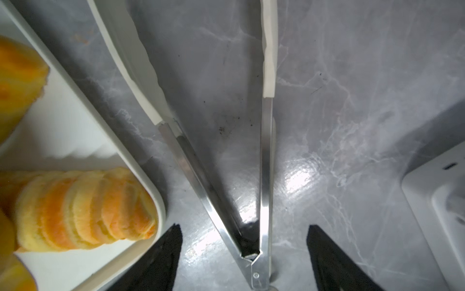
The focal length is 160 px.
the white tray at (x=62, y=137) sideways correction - left by 0.138 m
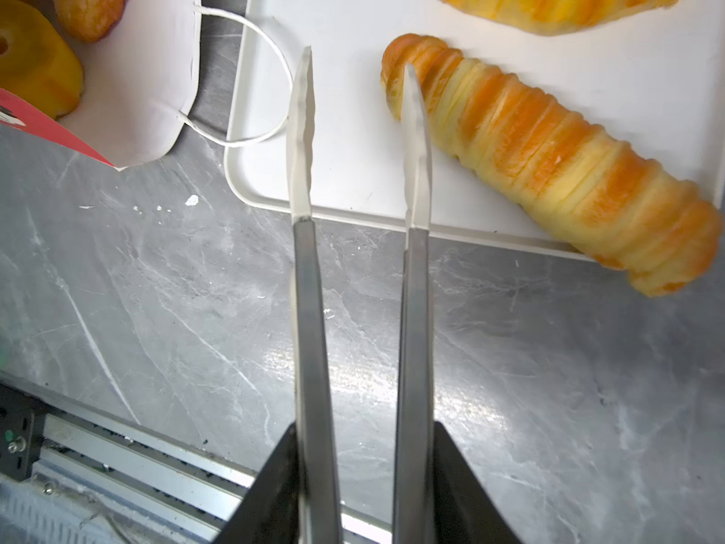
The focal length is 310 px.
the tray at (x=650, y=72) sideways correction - right by 0.166 m
